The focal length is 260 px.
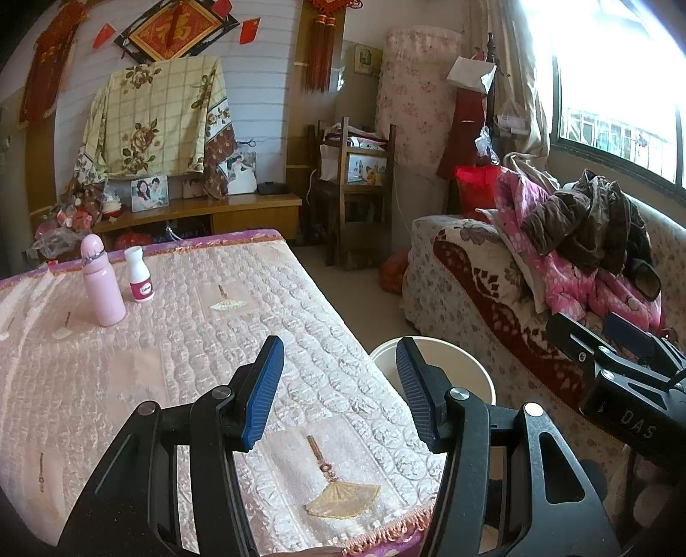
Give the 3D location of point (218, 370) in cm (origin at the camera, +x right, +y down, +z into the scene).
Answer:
(-16.7, 12.5, 32.0)

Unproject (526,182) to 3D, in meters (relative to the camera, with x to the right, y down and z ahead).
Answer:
(0.593, -0.307, 0.643)

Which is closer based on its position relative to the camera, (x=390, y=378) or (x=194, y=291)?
(x=194, y=291)

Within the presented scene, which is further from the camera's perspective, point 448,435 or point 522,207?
point 522,207

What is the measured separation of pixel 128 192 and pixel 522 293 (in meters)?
2.021

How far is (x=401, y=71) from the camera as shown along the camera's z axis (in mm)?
1319

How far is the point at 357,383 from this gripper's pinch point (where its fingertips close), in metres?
0.224

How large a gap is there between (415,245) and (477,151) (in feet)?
2.220

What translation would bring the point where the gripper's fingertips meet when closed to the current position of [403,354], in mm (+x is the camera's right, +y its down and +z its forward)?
(28, -2, -22)

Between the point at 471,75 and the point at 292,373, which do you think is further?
the point at 471,75

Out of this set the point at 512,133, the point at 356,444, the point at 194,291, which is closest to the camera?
the point at 356,444

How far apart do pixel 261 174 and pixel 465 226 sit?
1383 millimetres

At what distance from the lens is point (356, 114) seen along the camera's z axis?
1.722 metres

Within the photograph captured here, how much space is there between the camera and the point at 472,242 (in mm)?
763

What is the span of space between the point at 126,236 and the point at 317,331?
143.9cm

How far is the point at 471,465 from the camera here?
0.047 m

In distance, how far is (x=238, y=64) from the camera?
1.195m

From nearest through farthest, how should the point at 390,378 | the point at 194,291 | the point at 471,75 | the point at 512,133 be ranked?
the point at 194,291 < the point at 390,378 < the point at 471,75 < the point at 512,133

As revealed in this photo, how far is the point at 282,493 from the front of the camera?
0.186 metres

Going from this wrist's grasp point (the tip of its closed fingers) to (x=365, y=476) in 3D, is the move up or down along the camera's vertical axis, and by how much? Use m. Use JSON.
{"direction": "down", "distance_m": 0.165}

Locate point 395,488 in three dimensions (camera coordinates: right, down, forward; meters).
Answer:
(0.055, 0.209, 0.198)

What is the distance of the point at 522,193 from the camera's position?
0.632 meters

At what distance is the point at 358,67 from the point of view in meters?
1.544

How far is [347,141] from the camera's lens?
1.358 meters

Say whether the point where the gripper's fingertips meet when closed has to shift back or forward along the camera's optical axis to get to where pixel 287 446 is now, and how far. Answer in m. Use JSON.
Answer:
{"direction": "forward", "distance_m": 0.107}

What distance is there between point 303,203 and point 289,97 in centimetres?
78.8

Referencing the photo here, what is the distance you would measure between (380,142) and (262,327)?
145.4cm
